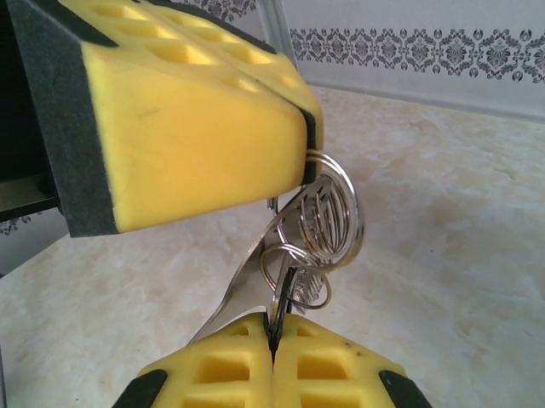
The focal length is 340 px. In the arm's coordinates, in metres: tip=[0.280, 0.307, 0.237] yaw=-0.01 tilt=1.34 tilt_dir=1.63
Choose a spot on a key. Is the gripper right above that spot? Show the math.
Key: pixel (278, 312)
Spot straight below the gripper: (274, 333)
Gap right in the picture ≈ 0.003 m
Gap up in the picture ≈ 0.002 m
Picture right, in the arm's axes = (cos(yaw), sin(yaw)) = (cos(-0.01), sin(-0.01)) = (1.000, -0.010)
Picture up, in the arm's axes = (-sin(yaw), cos(yaw)) = (0.010, 1.000)
Move = gap right × picture right + gap up × picture up = 0.003 × (1.000, -0.010) + 0.002 × (0.010, 1.000) = (0.003, 0.002) m
New position = tip + move = (0.280, 0.307) + (0.003, 0.002) = (0.283, 0.309) m
Length of the move = √(0.003² + 0.002²) = 0.004 m
Lined up (within 0.02 m)? 0.004 < 0.02, so yes
